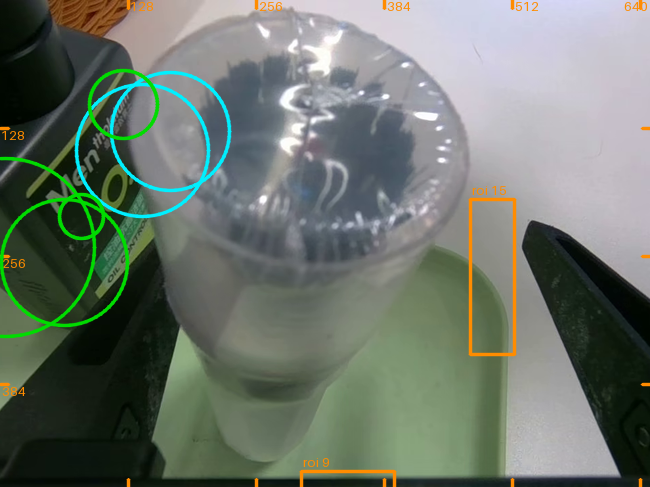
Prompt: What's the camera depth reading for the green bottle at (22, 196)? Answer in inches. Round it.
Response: Approx. 4 inches.

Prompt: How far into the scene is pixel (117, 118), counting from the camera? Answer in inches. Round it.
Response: Approx. 5 inches.

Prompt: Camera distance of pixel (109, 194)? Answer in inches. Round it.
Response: Approx. 5 inches.

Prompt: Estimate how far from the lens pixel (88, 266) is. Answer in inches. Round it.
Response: Approx. 5 inches.

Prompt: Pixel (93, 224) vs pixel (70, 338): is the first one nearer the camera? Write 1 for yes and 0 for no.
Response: 0

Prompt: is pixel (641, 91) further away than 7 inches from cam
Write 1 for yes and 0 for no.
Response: 1

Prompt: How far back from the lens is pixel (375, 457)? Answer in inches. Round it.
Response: Approx. 7 inches.

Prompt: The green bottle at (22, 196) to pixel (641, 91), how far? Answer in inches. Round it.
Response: Approx. 16 inches.

